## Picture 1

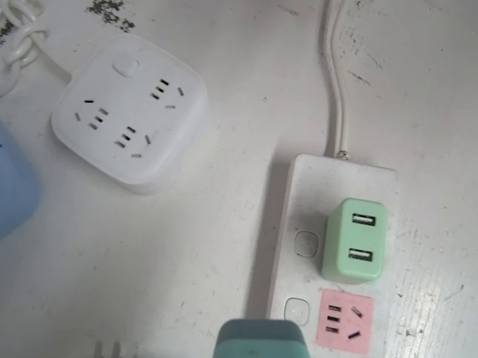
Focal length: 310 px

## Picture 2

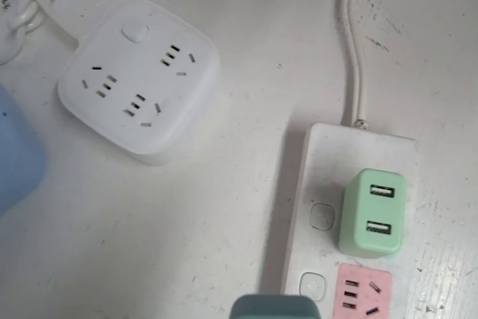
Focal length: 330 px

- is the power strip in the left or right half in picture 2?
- right
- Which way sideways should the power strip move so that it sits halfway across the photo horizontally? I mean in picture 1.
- left
